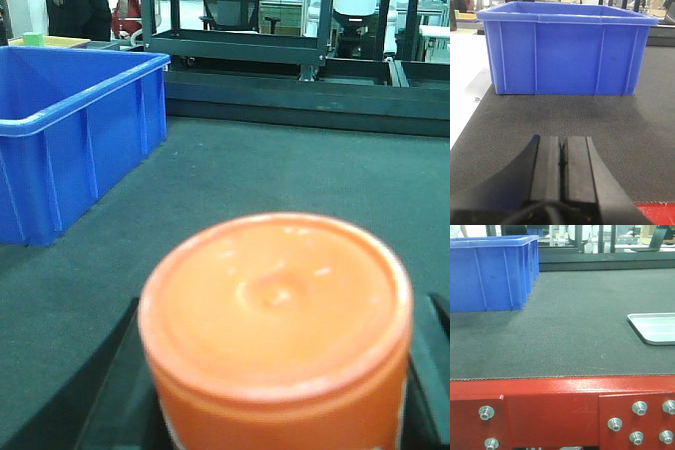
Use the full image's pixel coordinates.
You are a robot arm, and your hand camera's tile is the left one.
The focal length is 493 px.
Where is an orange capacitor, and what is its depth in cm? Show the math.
Pixel: (270, 361)
Edges: (138, 331), (411, 331)
Span in the image = 411 − 138 = 273 px
Real span ≈ 4.5 cm
Depth = focal length × real span ÷ span in the image = 493 × 4.5 ÷ 273 = 8.1 cm
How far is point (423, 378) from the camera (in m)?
0.086
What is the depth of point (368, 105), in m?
1.076
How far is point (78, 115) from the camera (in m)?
0.664
